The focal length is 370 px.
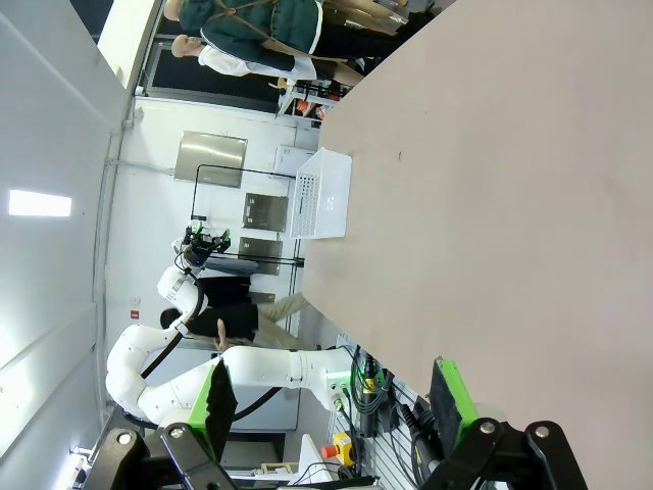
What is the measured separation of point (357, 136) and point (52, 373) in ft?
10.500

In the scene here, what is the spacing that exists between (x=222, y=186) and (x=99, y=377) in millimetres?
2608

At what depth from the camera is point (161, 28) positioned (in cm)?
357.5

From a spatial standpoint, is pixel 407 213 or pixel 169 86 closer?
pixel 407 213

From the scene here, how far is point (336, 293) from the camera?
87.0cm

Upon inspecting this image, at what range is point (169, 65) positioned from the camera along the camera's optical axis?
3678mm

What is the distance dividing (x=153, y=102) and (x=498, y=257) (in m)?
4.319

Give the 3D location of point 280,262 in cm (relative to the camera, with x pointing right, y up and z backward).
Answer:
(-54.6, -5.7, -416.2)

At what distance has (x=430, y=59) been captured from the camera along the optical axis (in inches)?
20.84

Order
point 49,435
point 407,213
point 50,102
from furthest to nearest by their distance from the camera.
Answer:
1. point 49,435
2. point 50,102
3. point 407,213

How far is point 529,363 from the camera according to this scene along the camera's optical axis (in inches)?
12.30

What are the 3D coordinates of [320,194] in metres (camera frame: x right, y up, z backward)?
(-0.017, 0.139, -0.810)

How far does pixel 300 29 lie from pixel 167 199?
271.3 cm

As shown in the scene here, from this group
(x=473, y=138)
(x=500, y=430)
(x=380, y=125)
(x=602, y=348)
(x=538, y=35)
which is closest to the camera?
(x=500, y=430)

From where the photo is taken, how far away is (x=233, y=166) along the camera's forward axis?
397.7cm

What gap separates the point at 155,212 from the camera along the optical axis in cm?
375.7

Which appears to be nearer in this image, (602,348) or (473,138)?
(602,348)

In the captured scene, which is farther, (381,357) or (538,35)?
(381,357)

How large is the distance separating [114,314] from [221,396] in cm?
431.1

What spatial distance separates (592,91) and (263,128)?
4.139 meters

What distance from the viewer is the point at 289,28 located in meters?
1.672

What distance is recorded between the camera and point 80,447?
2858 millimetres

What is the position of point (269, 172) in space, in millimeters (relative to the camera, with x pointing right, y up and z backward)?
(-664, 970, -4093)
